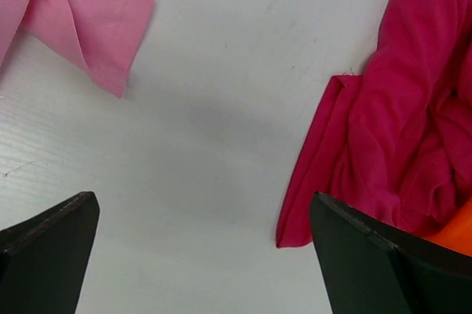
### If the pink sleeve near (x=96, y=14) were shoved to the left across the picture, would it head toward the edge or the middle?
the edge

### To get the pink sleeve near (x=96, y=14) out of the picture by the shortest sideways route, do I slide it right or left?
left

### Suppose the image is cut in two down the middle and only the right piece is saved. Is the part of the dark crimson t-shirt near (x=411, y=122) in the saved piece?
yes

